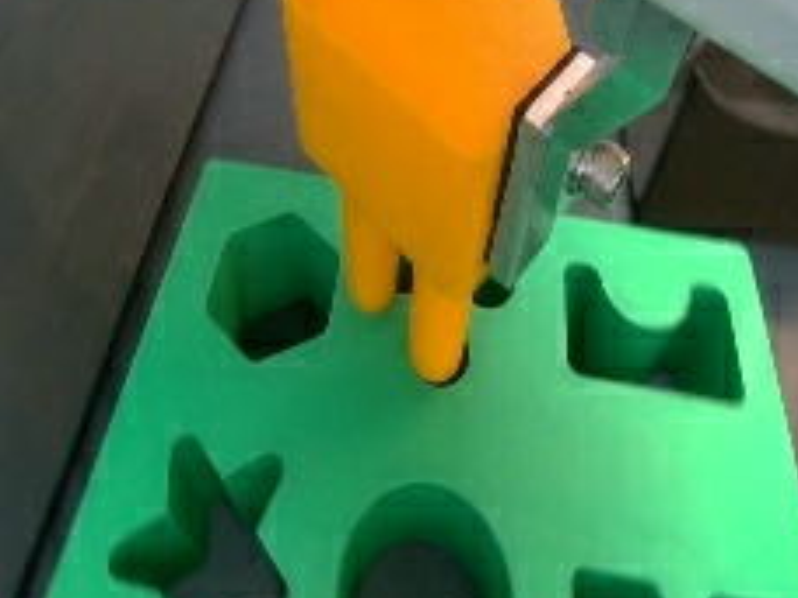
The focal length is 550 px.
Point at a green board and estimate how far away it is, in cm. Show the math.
Position in the image: (614, 452)
Opposite edges: (110, 433), (785, 433)
Span in pixels = 785 - 110 = 675 px
Physical span: about 23.4 cm
Depth = focal length * physical span / span in pixels = 550 * 23.4 / 675 = 19.1 cm
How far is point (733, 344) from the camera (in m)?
0.21
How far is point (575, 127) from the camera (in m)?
0.10
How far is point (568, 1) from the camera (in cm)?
38.3
